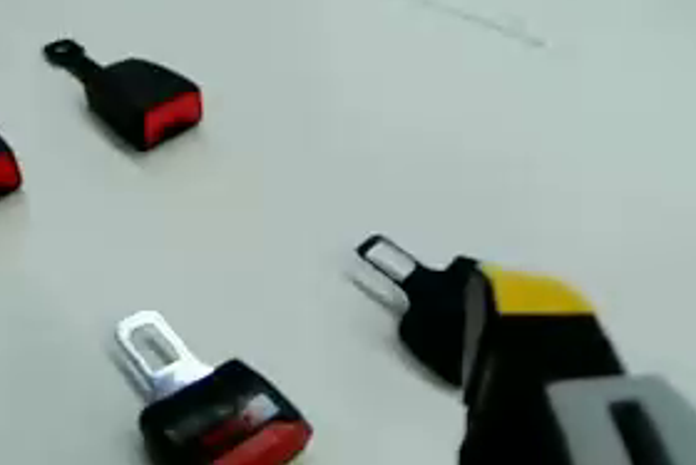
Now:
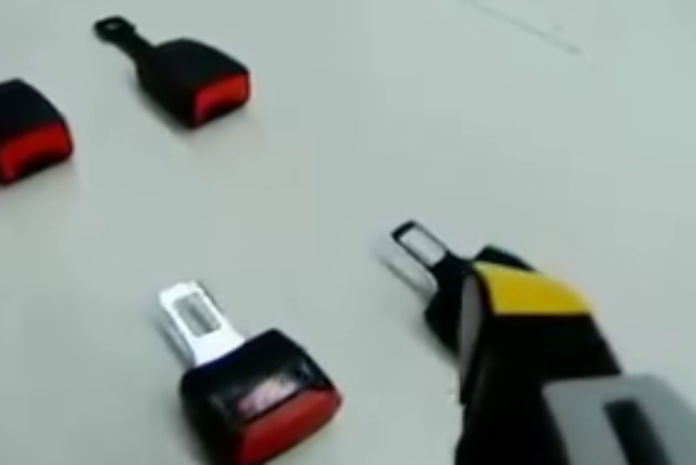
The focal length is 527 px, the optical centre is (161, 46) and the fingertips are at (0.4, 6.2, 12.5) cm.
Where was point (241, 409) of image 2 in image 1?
[206, 444]
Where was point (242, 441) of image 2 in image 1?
out of view
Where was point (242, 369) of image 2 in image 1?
[204, 402]
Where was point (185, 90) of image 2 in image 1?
[135, 112]
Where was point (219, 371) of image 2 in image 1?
[180, 405]
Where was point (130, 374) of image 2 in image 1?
[90, 410]
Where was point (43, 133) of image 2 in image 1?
out of view
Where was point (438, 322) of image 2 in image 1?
[412, 339]
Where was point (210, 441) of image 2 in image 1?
out of view
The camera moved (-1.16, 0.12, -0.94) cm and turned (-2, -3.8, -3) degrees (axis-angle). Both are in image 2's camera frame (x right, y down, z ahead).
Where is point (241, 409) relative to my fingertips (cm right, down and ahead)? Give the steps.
In image 1: (206, 444)
Lens distortion: too large to triangulate
Estimated depth ≈ 14.8 cm
Right of the camera ≈ 2.7 cm
Down from the camera ≈ 12.5 cm
From the fingertips = (right, down, depth) - fingertips = (2.7, 12.5, 14.8) - (0.4, 6.2, 12.5) = (2.3, 6.3, 2.3) cm
Is that point where the fingertips would close? no
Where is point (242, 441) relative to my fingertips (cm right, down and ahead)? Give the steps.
In image 1: out of view, so can't triangulate
Estimated depth ≈ 13.9 cm
Right of the camera ≈ 2.7 cm
Down from the camera ≈ 13.3 cm
From the fingertips = (right, down, depth) - fingertips = (2.7, 13.3, 13.9) - (0.4, 6.2, 12.5) = (2.3, 7.1, 1.4) cm
Is that point where the fingertips would close? no
